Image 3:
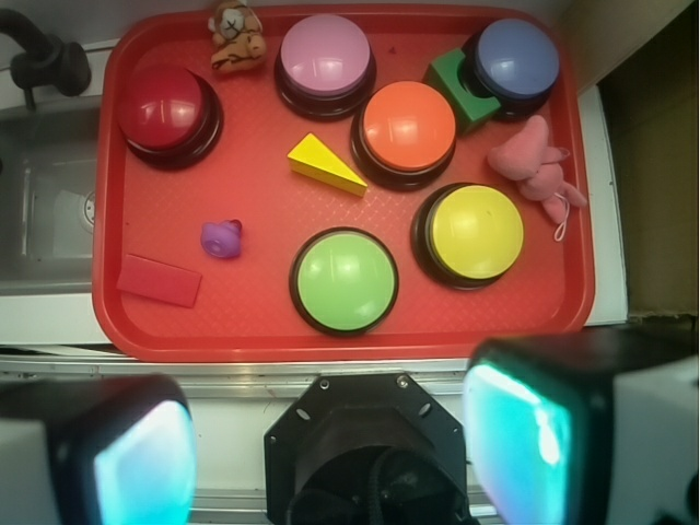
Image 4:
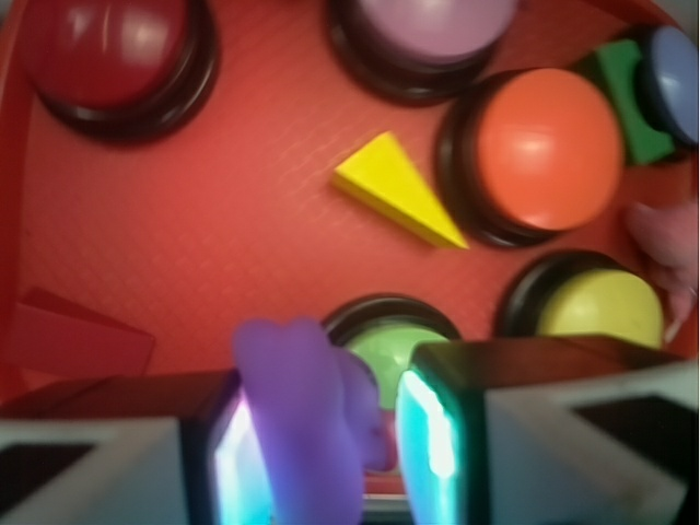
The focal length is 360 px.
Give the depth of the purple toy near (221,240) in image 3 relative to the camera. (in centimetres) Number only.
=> 27.0
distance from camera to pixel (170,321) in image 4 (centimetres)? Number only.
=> 17.2
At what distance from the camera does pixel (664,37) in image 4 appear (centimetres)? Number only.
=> 15.4
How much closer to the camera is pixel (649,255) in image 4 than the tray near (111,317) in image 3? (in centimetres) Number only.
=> 10.1
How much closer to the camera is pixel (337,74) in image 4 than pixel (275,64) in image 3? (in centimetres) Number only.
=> 12.8
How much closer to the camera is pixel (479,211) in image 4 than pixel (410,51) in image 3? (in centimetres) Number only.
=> 14.6
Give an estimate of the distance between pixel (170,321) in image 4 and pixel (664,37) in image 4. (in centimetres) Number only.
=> 28.5
